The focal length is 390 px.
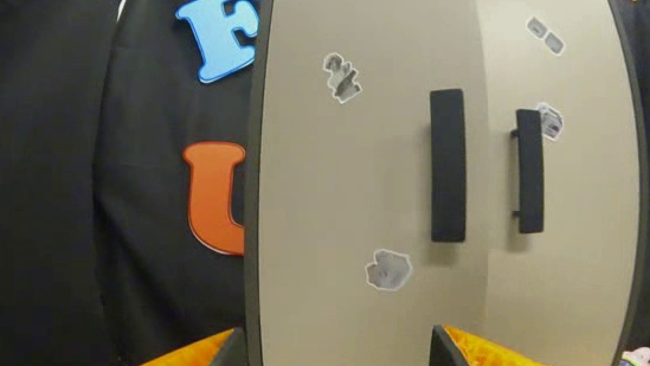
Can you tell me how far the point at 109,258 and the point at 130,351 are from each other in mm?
316

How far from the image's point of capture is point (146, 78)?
0.954 meters

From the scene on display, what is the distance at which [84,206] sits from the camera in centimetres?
84.6

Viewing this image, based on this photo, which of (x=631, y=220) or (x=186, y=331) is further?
(x=186, y=331)

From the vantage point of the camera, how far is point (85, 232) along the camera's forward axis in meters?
0.840

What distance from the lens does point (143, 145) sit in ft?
2.993

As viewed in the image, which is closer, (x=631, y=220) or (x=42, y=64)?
(x=631, y=220)

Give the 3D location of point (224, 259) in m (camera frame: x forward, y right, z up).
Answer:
(0.866, -0.241, -0.209)

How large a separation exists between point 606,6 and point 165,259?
1.056 m

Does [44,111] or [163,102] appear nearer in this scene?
[44,111]

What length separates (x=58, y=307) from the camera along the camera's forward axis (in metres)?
0.718

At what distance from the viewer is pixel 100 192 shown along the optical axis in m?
0.876

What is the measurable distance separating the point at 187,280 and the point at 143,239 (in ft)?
0.524

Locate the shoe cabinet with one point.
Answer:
(428,187)

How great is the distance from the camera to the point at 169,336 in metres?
0.890

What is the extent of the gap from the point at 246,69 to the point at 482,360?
3.255 feet

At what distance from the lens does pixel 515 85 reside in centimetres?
35.2

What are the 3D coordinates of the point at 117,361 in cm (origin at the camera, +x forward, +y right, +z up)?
(84.5, -59.6, -57.9)
